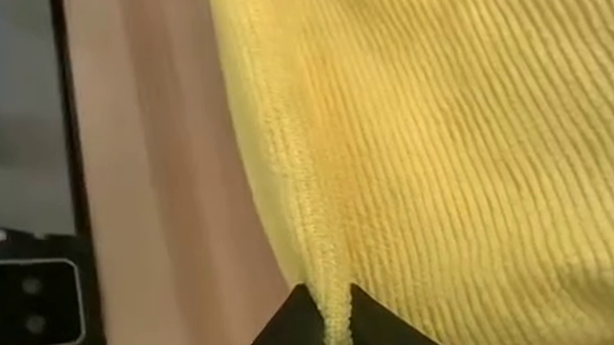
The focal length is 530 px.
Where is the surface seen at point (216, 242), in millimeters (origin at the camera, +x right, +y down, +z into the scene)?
(-32, 25, 186)

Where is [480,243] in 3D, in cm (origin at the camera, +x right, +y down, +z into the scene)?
(3.6, 1.5, 11.1)

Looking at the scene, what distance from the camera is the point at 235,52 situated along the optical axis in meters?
0.130

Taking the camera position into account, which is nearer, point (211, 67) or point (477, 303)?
point (477, 303)

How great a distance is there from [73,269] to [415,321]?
0.184 meters

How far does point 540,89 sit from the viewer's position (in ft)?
0.369

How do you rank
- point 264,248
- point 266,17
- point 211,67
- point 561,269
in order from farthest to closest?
point 211,67 > point 264,248 > point 266,17 > point 561,269

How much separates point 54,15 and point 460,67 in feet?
0.887

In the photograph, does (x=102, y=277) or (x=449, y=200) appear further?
(x=102, y=277)

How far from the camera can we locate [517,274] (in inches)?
4.18

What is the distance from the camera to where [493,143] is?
117 millimetres

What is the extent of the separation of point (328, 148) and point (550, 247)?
0.170 feet

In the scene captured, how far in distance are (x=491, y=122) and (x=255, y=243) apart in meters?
0.085

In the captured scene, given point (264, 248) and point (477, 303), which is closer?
point (477, 303)

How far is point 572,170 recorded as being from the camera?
106 millimetres

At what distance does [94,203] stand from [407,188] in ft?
0.614

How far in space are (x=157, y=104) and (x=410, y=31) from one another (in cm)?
12.6

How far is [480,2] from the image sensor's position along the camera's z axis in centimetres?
12.3

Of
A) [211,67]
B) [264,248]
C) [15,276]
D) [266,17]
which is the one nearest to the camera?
[266,17]

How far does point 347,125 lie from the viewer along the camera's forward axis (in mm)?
130

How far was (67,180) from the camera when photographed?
10.78 inches

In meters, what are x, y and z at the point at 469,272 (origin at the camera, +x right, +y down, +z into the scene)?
(0.034, 0.021, 0.111)

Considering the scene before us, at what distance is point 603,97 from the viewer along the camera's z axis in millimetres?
105
